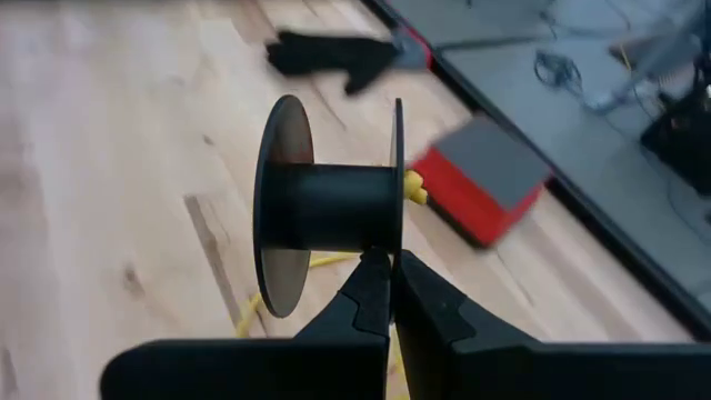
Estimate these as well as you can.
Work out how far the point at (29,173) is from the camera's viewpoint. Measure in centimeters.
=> 27.7 cm
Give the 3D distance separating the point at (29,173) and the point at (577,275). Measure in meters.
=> 0.485 m
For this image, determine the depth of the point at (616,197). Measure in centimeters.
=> 169.5 cm
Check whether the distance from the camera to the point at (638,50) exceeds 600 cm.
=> no
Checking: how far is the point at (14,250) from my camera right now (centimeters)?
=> 24.2 cm
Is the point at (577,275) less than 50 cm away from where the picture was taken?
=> yes
